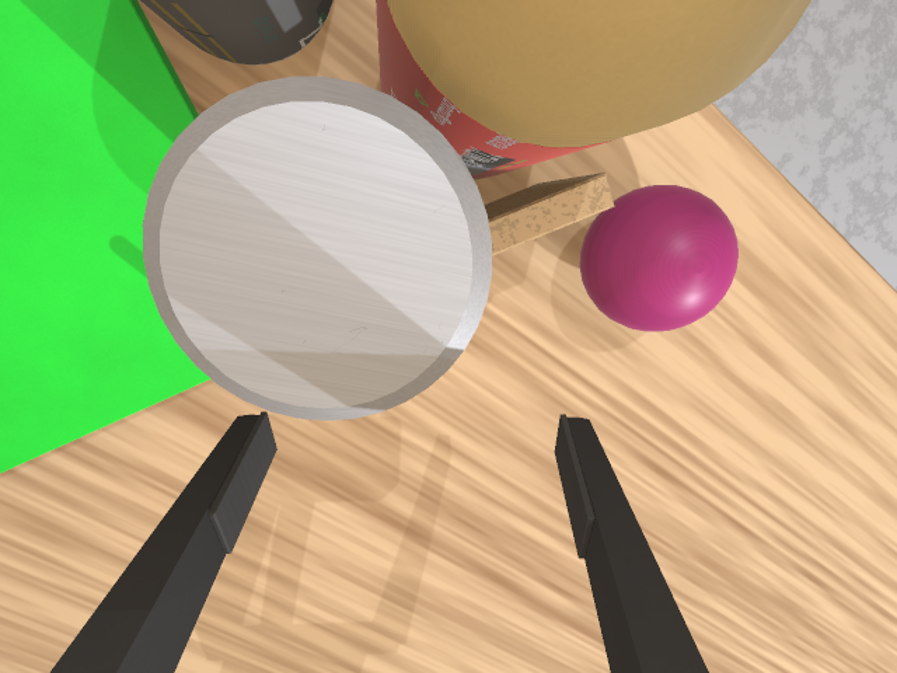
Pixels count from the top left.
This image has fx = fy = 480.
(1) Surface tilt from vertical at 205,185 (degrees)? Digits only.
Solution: 90
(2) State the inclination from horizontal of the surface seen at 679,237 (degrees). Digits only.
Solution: 25
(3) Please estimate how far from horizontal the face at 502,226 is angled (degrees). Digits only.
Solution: 1
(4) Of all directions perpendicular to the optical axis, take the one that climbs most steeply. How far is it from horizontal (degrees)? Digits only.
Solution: 17
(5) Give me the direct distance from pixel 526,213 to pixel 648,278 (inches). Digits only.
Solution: 2.2
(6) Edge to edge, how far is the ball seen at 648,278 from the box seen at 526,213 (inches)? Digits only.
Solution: 0.5
